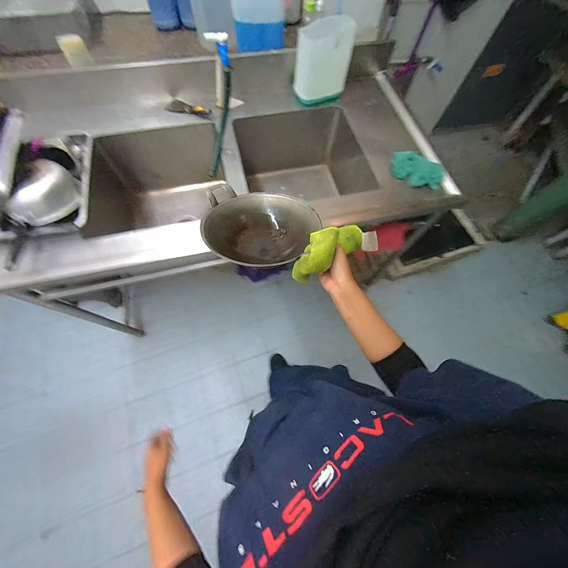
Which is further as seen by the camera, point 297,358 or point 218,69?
point 297,358

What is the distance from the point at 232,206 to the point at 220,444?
1202 mm

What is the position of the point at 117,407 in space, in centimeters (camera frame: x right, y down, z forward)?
(-92.7, 68.3, 134.9)

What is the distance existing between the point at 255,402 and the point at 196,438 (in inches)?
13.93

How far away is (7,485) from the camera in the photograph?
3.715 feet

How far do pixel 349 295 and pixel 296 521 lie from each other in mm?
316

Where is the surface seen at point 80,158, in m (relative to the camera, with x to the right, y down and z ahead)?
(-0.658, -0.404, 0.785)

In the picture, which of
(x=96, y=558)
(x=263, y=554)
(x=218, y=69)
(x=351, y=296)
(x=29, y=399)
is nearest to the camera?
(x=263, y=554)

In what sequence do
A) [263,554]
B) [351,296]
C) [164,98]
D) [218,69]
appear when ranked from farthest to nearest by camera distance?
[164,98]
[218,69]
[351,296]
[263,554]

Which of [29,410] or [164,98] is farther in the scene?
[29,410]

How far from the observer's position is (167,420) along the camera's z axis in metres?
1.334

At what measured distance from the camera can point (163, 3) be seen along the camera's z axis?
1.039m

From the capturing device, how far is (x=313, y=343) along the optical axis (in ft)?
4.686

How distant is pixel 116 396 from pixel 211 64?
1.659 meters

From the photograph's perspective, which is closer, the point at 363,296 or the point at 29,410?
the point at 363,296

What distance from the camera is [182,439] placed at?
4.164 ft

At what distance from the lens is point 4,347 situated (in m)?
1.345

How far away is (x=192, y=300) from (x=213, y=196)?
99.5 cm

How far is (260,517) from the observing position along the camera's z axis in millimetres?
230

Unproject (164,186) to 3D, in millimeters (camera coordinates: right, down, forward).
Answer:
(-527, -432, 1074)

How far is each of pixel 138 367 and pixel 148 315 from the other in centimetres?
31.0

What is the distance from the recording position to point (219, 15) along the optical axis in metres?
0.946

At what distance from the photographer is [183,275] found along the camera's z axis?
1.453m
